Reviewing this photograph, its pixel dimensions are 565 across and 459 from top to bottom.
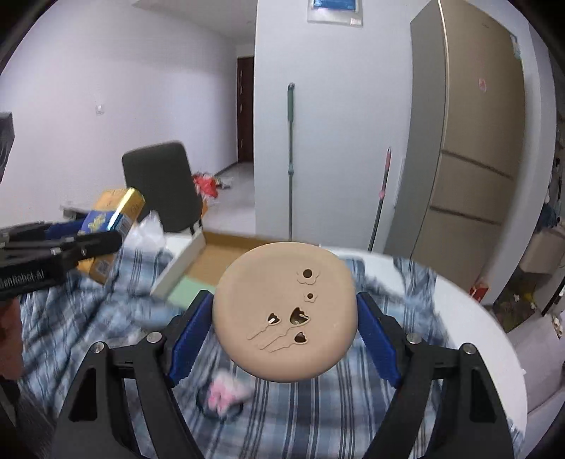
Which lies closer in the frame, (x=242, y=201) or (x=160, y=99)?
(x=160, y=99)

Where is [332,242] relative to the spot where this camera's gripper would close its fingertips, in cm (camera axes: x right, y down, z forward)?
(36.0, 1.2, 139.0)

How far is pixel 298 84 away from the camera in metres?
1.03

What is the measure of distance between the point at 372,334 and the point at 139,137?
2.29m

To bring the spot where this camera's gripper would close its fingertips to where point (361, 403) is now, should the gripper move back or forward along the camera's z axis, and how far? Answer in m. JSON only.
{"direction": "forward", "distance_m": 0.052}

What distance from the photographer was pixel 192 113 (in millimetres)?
2328

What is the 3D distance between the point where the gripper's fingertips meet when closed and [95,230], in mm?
163

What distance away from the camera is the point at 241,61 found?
9.733 ft

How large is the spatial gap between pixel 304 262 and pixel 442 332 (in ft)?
0.95

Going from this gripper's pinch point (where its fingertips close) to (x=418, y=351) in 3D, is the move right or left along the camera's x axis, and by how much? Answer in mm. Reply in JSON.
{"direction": "right", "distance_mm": 49}

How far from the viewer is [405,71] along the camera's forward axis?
82.5 cm

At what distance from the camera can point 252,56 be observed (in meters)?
2.88

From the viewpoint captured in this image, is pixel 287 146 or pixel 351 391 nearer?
pixel 351 391

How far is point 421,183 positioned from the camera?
85.8 centimetres

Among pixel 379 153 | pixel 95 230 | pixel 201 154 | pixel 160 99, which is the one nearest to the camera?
pixel 95 230

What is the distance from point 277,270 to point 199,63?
3.24 metres

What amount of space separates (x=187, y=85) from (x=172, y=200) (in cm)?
205.0

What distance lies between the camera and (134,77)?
123.8cm

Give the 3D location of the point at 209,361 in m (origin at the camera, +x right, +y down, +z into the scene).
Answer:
(-0.093, 0.163, 0.237)

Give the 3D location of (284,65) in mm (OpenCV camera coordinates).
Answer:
(18, -994, 980)

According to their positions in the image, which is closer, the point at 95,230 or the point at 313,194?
the point at 95,230

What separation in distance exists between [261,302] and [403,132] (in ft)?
4.41

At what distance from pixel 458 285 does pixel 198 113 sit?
328.9 centimetres

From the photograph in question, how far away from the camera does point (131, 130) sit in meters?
1.47

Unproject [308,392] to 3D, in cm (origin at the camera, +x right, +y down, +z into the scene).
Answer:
(3.2, 18.6, 20.9)

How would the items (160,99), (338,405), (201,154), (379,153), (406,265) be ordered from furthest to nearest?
(201,154) > (160,99) > (379,153) > (406,265) > (338,405)

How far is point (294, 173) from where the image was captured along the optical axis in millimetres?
1320
